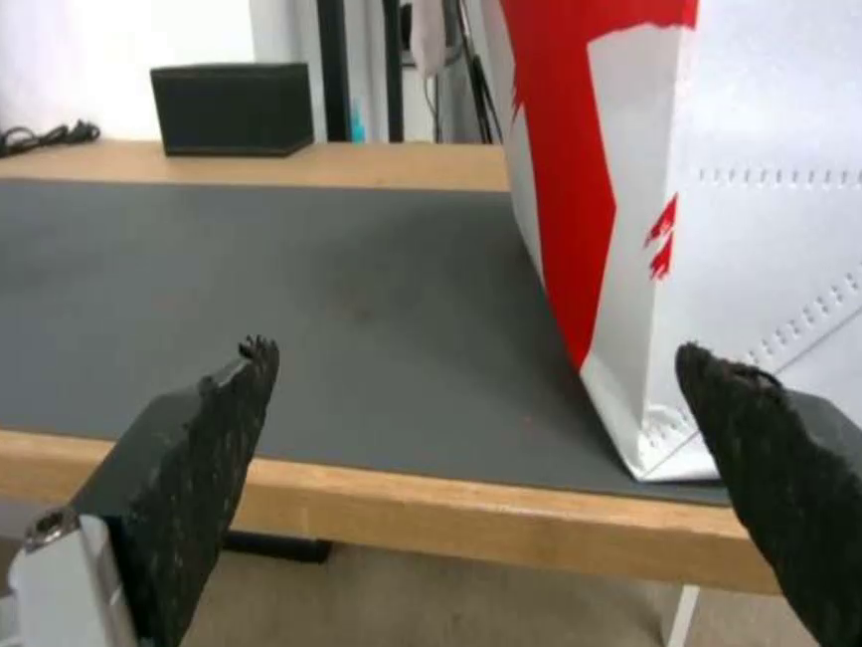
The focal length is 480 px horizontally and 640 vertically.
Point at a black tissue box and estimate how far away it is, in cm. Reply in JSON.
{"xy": [250, 110], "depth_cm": 71.4}
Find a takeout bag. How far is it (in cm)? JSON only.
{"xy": [711, 152], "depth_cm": 17.8}
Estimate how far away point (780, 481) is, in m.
0.09
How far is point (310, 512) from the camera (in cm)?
23.9
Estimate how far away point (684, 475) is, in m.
0.23
